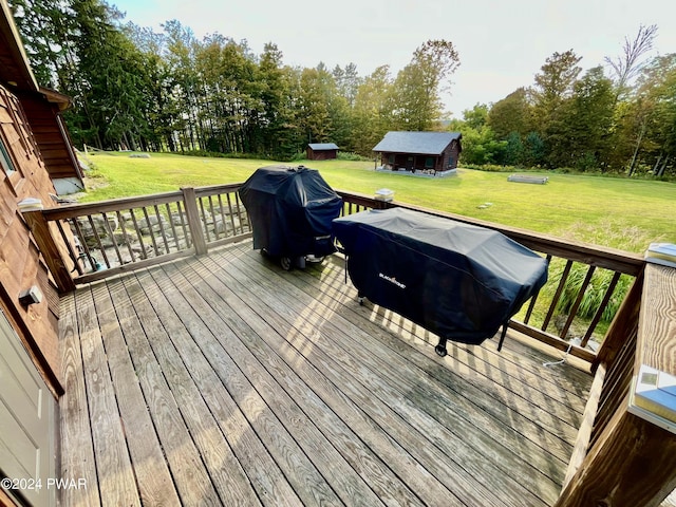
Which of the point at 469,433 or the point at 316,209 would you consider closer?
the point at 469,433

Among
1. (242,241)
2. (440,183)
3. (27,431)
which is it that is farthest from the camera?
(440,183)

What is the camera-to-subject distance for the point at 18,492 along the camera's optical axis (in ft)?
3.57

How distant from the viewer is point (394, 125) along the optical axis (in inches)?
1152

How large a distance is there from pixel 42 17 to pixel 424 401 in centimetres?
2929

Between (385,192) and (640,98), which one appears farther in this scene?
(640,98)

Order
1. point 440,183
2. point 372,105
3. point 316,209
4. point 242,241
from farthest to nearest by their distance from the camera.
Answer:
point 372,105, point 440,183, point 242,241, point 316,209

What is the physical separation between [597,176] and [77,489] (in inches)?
1204

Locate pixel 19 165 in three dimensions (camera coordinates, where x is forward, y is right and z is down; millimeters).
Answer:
(4309, -5064, -1403)

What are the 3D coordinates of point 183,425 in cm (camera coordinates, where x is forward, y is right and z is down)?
(175, -100, 111)

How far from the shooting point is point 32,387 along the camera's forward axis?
1563mm

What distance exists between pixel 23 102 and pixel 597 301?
536 inches

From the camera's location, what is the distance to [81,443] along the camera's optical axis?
5.43 ft

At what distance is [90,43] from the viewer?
19.2 metres

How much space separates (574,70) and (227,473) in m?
36.7

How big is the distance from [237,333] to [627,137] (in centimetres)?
3312

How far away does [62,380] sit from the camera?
203 centimetres

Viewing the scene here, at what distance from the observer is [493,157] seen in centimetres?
2644

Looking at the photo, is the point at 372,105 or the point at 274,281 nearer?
the point at 274,281

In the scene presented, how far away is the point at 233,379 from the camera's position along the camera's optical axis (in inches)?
81.4

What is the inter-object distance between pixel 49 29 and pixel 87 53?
77.3 inches

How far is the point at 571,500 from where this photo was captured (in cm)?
106

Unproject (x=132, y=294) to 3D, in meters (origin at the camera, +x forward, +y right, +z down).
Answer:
(3.10, -2.35, 0.47)
